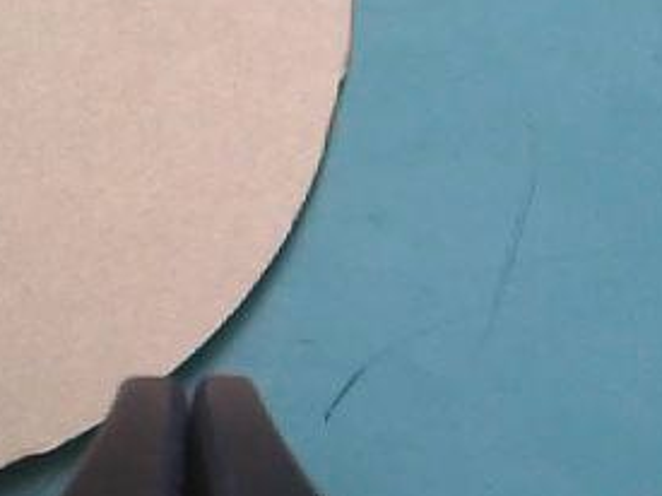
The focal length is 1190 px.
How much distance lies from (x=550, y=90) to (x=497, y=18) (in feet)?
0.06

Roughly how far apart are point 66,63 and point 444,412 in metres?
0.10

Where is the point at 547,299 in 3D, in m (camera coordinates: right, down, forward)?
(0.040, 0.009, 0.230)

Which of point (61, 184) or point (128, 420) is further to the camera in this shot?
point (61, 184)

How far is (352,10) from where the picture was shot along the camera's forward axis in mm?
244

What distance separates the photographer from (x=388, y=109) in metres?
0.24

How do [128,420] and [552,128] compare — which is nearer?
[128,420]

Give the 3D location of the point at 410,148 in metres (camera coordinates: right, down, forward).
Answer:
(0.016, -0.020, 0.237)

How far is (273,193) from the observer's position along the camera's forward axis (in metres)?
0.23

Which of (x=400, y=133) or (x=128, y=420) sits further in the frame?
(x=400, y=133)

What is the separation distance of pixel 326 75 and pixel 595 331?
0.07 metres

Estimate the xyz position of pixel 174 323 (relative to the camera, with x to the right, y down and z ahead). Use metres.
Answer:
(-0.029, 0.014, 0.222)

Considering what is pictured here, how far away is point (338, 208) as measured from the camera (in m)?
0.23

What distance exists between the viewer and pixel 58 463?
0.707 feet

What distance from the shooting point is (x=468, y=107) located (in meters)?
0.24

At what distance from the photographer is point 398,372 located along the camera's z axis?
0.22 meters

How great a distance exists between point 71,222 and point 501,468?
91mm

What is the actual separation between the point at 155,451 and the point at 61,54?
152 millimetres

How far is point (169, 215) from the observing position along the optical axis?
0.23 m

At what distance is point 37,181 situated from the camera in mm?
229
